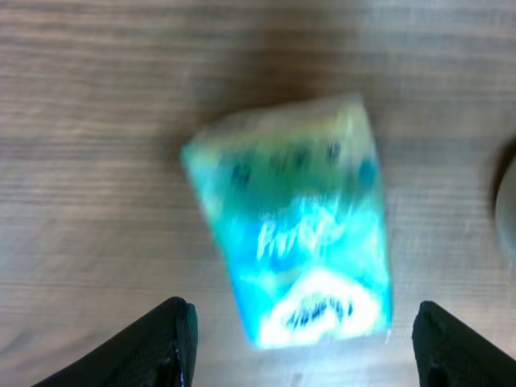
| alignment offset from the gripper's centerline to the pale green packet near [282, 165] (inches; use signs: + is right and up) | [-0.2, 1.5] |
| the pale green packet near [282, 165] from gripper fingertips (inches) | 1.6 |
